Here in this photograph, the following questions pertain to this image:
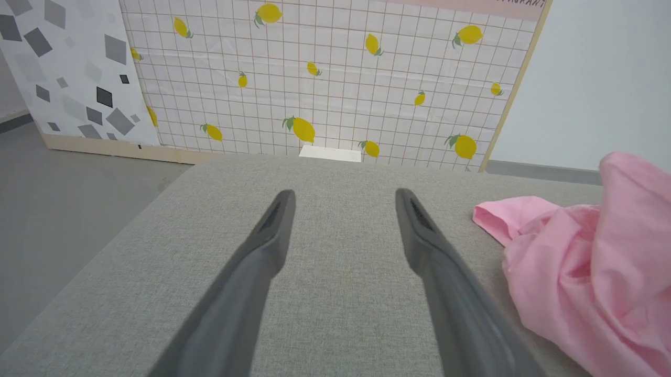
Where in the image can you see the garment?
(592, 262)

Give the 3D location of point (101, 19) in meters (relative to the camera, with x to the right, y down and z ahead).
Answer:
(-0.685, -0.474, 0.733)

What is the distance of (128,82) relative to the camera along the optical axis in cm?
83.6

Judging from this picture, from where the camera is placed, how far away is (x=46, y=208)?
2.493 feet

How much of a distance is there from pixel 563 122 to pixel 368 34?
837mm

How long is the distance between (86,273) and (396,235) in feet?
1.032

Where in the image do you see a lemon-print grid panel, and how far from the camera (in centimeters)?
[325, 78], 79.1 centimeters

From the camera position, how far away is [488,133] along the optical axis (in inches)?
32.86

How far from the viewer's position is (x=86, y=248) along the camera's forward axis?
656mm

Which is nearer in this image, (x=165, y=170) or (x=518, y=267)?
(x=518, y=267)

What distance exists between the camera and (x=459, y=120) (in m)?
0.824

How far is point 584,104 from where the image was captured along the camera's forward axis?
0.912 m

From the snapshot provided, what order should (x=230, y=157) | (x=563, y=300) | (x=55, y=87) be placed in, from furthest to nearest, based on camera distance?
1. (x=55, y=87)
2. (x=230, y=157)
3. (x=563, y=300)

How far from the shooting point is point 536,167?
1058 mm

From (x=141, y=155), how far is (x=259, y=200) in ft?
3.086

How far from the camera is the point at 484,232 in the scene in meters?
0.290

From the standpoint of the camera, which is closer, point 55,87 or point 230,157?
point 230,157

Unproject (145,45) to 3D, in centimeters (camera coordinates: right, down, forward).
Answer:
(-57.1, -40.9, 77.5)

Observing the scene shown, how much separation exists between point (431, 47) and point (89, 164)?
50.01 inches
